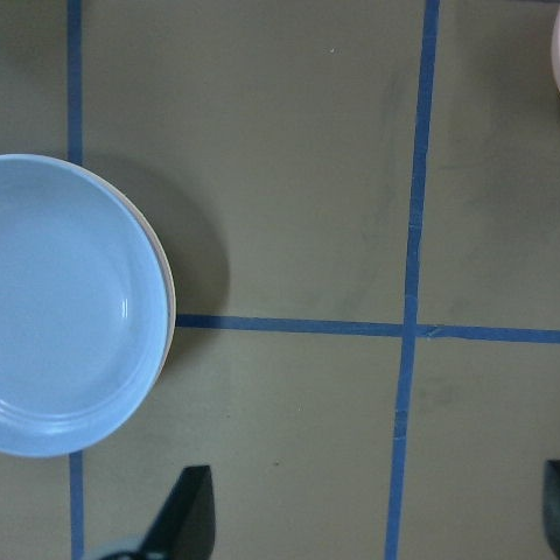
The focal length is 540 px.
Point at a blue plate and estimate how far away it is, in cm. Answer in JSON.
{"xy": [67, 291], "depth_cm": 38.9}
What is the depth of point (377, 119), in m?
0.38
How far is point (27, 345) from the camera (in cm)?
39.4
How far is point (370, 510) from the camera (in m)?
0.42
